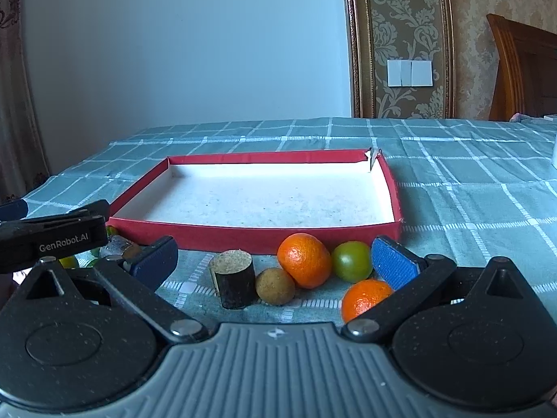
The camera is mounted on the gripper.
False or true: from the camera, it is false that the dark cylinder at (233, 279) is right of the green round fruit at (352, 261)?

true

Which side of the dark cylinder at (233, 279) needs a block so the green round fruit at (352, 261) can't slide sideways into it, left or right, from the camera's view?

right

